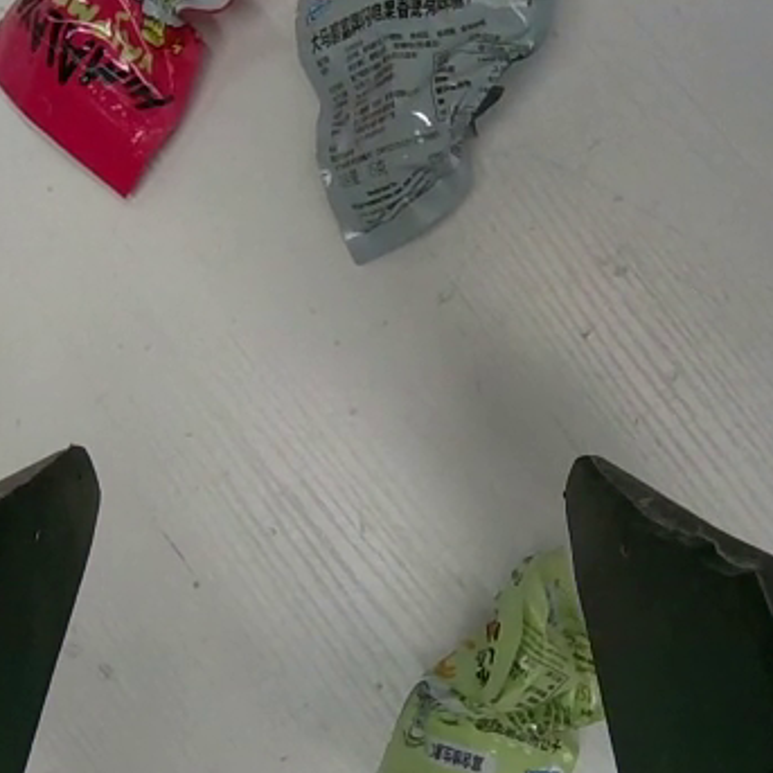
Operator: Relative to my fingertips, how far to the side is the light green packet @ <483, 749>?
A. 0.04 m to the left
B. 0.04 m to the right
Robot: B.
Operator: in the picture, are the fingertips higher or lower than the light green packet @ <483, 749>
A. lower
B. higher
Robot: B.
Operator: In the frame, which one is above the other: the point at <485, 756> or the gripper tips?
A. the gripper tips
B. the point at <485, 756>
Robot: A.
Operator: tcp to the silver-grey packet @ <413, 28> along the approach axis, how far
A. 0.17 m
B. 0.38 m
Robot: A.
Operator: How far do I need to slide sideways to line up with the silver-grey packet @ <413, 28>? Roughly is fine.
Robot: 0.02 m to the right
